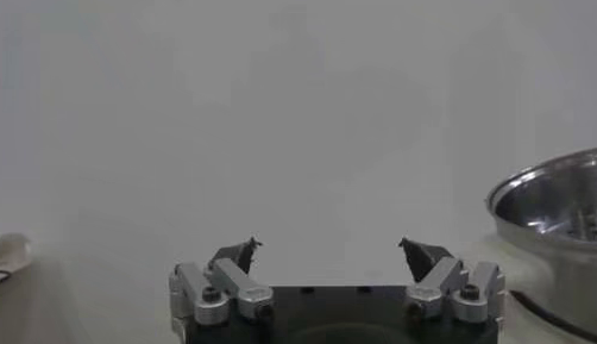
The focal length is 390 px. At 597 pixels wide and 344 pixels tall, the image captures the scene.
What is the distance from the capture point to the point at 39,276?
704 mm

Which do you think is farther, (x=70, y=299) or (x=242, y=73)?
(x=70, y=299)

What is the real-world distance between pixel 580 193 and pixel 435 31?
13.02 inches

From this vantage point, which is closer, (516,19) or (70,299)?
(516,19)

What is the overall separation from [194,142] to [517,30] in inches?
21.97

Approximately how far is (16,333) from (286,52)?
0.70 m

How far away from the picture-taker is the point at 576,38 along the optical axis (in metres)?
0.61

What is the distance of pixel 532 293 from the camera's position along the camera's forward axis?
0.30 m

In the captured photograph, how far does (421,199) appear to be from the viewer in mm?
668

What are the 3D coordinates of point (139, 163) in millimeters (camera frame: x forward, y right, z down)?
(663, -267, -14)

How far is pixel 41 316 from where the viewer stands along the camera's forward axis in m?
0.72

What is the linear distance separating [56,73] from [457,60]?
2.141 feet

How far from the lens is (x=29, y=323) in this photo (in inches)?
28.44

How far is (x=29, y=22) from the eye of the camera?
623 millimetres

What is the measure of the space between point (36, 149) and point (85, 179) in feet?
0.30

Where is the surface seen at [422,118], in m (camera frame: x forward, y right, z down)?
(0.641, 0.206, -0.089)

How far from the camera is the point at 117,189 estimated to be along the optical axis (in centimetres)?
67.2

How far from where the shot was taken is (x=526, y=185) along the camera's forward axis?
0.41m

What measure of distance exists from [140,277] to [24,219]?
220 mm

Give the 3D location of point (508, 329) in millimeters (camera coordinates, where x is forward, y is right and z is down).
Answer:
(315, 170, 127)
